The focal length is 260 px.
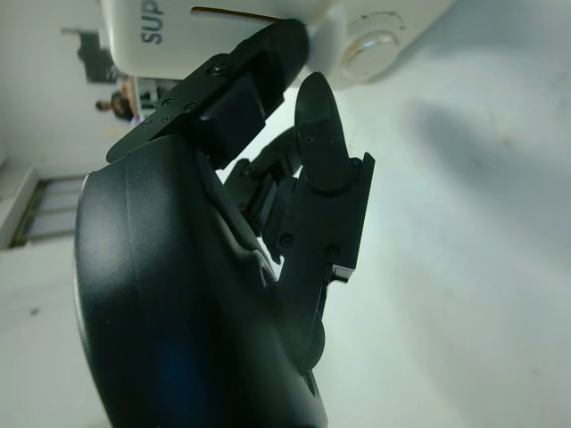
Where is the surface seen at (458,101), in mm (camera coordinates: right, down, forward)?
(65, -39, 96)

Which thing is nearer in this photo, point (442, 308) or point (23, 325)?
point (442, 308)

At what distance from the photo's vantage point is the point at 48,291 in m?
1.612

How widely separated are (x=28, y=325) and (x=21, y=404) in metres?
0.410

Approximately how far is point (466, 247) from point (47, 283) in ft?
7.287

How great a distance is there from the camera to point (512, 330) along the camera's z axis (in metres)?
0.099

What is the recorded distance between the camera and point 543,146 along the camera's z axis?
8.0 cm

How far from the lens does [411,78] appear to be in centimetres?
10.8

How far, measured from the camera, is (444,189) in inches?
4.22

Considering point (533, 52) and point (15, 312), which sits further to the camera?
point (15, 312)

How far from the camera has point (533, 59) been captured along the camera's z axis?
0.077 meters

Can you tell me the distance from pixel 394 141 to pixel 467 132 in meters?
0.029

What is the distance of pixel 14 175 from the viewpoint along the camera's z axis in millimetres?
2297

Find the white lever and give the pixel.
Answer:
[323,37]

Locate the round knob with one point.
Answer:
(375,45)

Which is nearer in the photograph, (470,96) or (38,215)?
(470,96)

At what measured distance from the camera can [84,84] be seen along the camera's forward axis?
214.6cm

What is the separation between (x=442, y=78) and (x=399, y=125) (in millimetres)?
23

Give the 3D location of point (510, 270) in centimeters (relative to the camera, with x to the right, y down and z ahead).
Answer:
(8.5, 2.3, 9.6)
